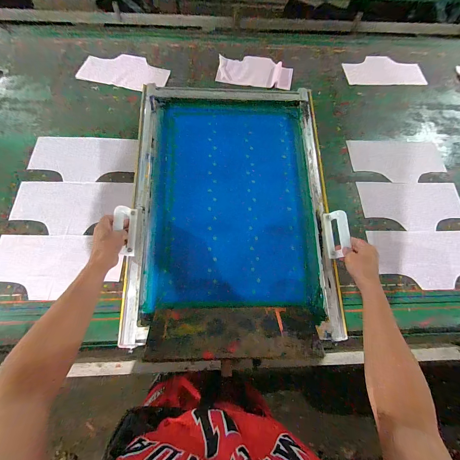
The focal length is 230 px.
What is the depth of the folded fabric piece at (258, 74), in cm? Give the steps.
Edge pixels: (217, 68), (292, 76)
True size ≈ 29.2 cm
Size in pixels = √((292 - 217)² + (76 - 68)²) = 75 px
Distance from the camera = focal length · true size / size in pixels = 230 · 29.2 / 75 = 89.5 cm
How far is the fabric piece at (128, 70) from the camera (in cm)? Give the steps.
Edge pixels: (83, 62), (167, 80)
True size ≈ 32.6 cm
Size in pixels = √((167 - 83)² + (80 - 62)²) = 86 px
Distance from the camera = focal length · true size / size in pixels = 230 · 32.6 / 86 = 87.2 cm
